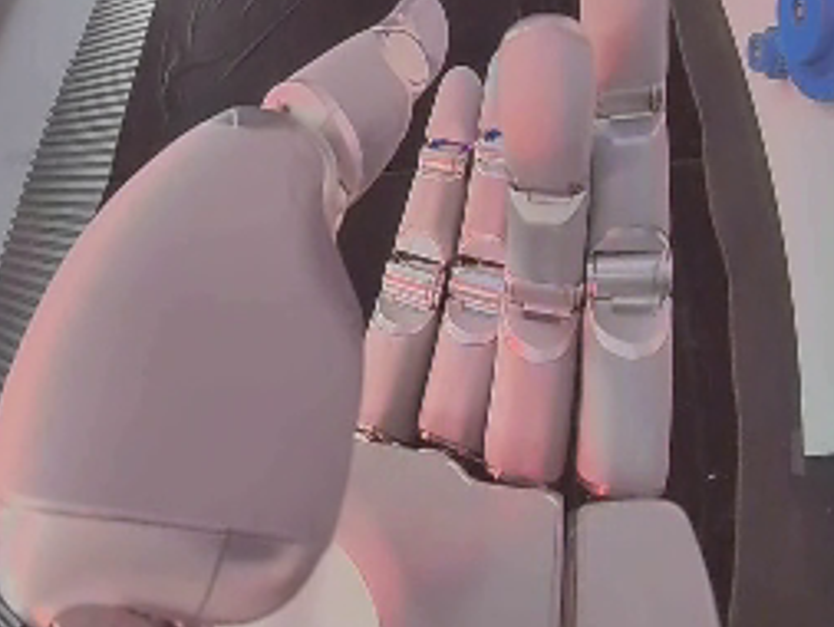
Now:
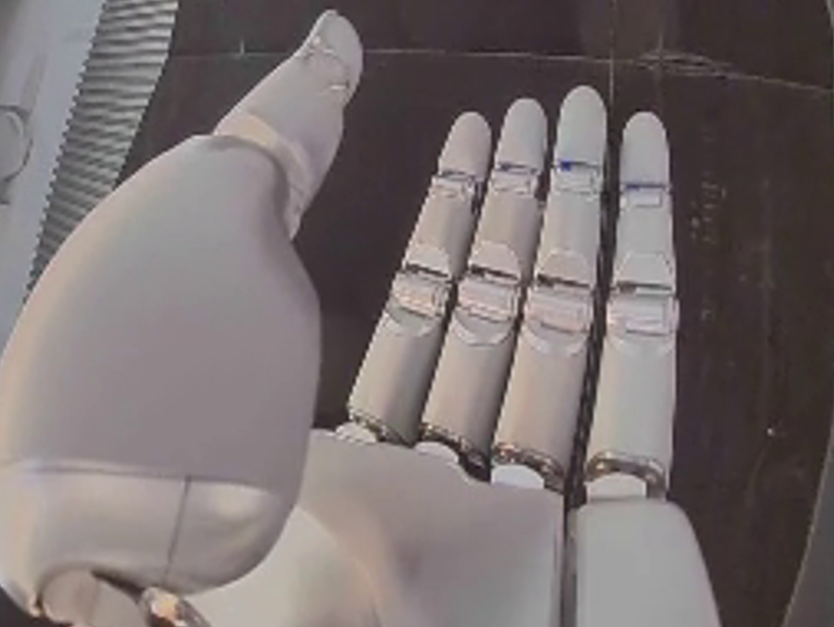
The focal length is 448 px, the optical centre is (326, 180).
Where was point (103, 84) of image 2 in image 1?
[42, 207]
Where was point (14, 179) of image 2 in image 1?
out of view
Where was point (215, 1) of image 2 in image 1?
[156, 131]
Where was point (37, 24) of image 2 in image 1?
out of view
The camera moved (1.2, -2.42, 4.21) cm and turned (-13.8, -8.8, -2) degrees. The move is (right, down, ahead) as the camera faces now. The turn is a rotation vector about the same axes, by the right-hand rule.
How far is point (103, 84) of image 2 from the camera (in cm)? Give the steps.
In image 1: (42, 207)
Lens distortion: too large to triangulate
Estimated depth ≈ 119.1 cm
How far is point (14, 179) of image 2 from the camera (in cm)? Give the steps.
In image 1: out of view, so can't triangulate
Estimated depth ≈ 136.7 cm
